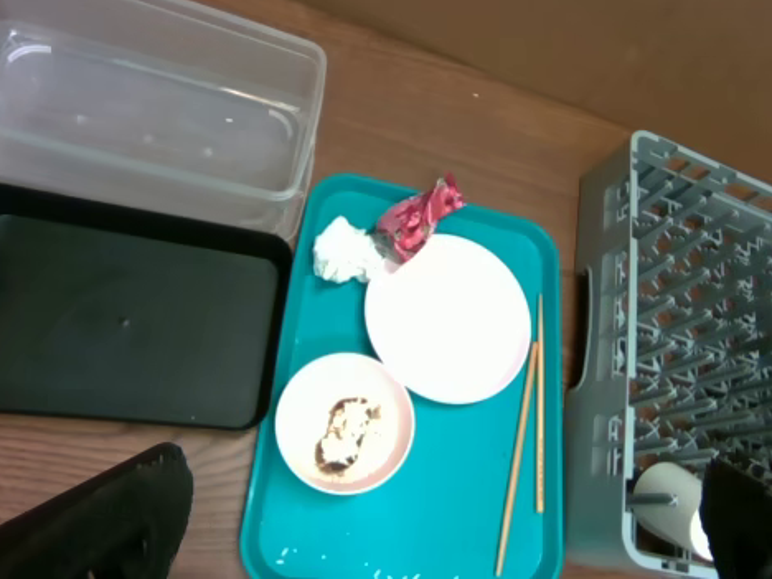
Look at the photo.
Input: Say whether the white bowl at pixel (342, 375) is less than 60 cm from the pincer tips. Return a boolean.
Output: True
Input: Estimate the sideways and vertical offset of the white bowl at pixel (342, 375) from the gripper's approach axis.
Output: Left: 9.8 cm, down: 21.9 cm
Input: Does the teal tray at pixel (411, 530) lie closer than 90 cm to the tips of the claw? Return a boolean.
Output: True
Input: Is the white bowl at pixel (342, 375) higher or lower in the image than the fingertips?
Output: Higher
